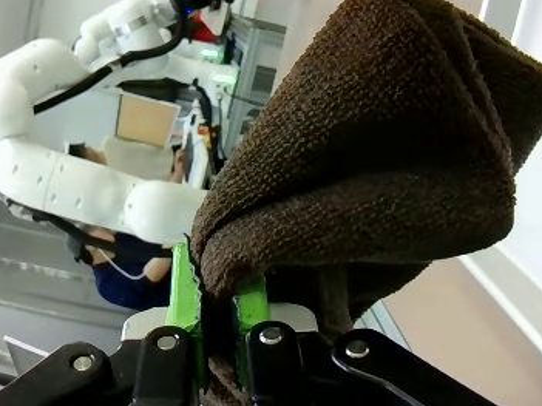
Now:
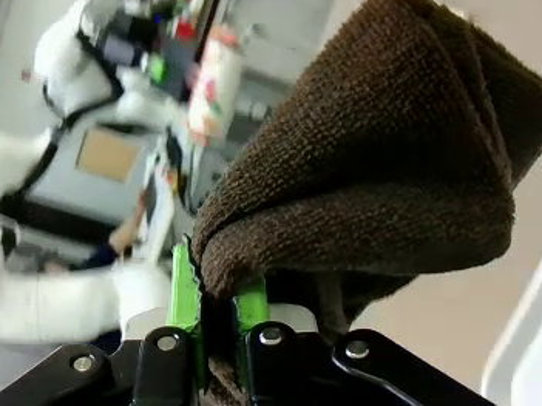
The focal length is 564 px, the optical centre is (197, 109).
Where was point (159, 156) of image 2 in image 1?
[195, 117]
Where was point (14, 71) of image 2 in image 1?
hidden
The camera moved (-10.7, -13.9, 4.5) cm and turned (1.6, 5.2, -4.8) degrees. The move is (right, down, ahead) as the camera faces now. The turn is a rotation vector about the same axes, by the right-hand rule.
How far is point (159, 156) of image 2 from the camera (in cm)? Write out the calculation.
Same point in image 1: (195, 117)
Lens distortion: small
Without the rotation = (195, 117) rotated by (-1.6, -5.2, 4.8) degrees = (142, 130)
Disparity in y = 130 − 156 = -26 px
Pixels from centre = 130 − 109 = 21 px
Depth = (focal length × move down − pixels from centre × move ahead) ÷ disparity = (564 × (-13.9) − 21 × 4.5) ÷ (-26) = (-7839.6 − 94.5) ÷ (-26) = -7934.1 ÷ (-26) = 305.2 cm
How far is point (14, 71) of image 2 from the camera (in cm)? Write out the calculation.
Same point in image 1: hidden, so can't triangulate
Estimated depth ≈ 562.2 cm
